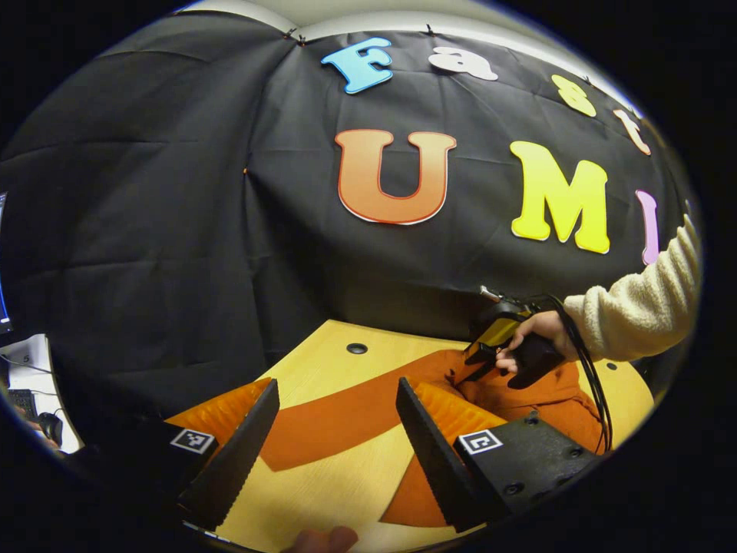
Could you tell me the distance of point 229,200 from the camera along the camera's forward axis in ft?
1.850

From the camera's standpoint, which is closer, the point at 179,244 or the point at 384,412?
the point at 384,412

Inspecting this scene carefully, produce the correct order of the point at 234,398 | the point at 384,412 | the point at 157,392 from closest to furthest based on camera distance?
1. the point at 234,398
2. the point at 384,412
3. the point at 157,392

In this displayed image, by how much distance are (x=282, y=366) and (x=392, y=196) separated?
504 millimetres

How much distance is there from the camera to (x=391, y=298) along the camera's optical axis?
2.156 ft

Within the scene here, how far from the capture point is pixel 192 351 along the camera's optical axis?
53.4 centimetres

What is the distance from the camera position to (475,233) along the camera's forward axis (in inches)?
21.55

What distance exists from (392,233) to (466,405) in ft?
1.728

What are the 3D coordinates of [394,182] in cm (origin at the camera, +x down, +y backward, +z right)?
(-26.3, -56.6, 7.0)

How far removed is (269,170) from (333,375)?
2.002ft

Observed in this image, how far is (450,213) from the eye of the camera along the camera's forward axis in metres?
0.553

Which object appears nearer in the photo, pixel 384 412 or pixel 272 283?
pixel 384 412

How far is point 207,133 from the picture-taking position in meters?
0.443

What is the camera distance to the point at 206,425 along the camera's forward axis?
7.0 centimetres

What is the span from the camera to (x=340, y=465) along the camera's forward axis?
0.212 metres

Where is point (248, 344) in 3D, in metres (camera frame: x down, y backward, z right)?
(0.238, -0.662, -0.365)

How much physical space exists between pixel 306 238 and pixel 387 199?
244 millimetres
